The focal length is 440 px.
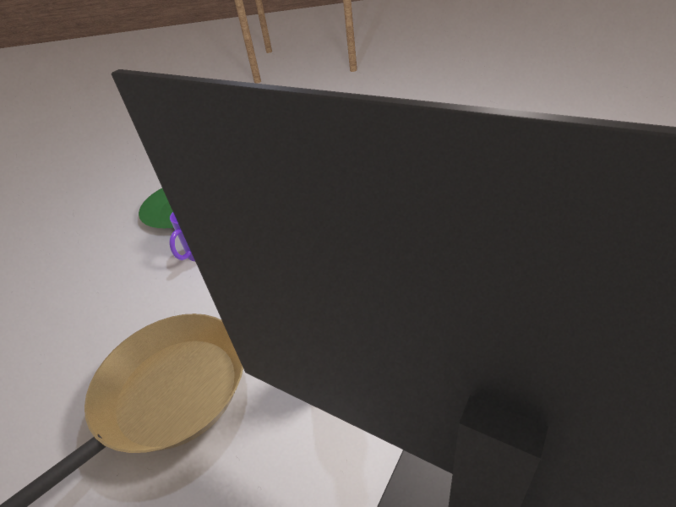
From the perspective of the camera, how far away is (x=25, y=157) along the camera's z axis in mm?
1443

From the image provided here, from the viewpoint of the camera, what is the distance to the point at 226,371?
27.76 inches

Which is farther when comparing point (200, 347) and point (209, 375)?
point (200, 347)

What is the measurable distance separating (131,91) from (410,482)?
51.7cm

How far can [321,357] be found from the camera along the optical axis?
1.371ft

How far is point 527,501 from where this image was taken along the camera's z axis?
0.390 m

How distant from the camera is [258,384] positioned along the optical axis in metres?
0.685

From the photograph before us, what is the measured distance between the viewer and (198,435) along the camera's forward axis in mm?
627

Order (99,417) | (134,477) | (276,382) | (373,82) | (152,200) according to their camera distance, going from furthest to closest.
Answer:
(373,82) → (152,200) → (99,417) → (134,477) → (276,382)

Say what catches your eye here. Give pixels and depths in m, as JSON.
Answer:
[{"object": "pan", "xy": [152, 394], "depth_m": 0.689}]

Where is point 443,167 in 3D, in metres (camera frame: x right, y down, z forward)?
(0.053, -0.043, 0.219)

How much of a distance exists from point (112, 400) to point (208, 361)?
0.151 metres

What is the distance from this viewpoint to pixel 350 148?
0.792ft

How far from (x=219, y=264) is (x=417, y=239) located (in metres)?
0.215

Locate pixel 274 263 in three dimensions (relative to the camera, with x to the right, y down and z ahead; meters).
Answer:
(-0.052, 0.008, 0.355)

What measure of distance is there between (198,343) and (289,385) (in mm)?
313

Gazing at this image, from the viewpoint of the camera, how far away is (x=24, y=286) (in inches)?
36.81

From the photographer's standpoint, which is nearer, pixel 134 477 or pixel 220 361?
pixel 134 477
